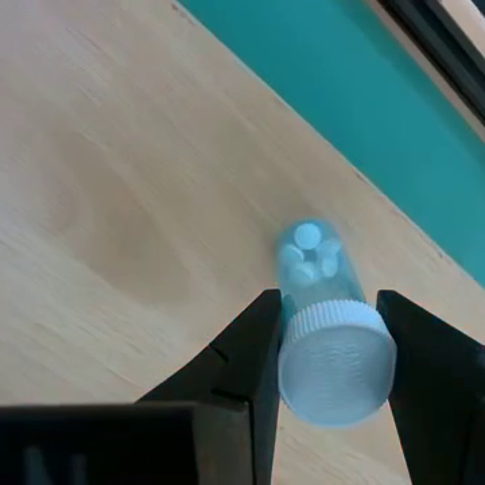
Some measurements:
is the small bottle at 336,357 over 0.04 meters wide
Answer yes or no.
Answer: no
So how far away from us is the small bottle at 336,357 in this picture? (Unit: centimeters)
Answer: 8.3 centimeters
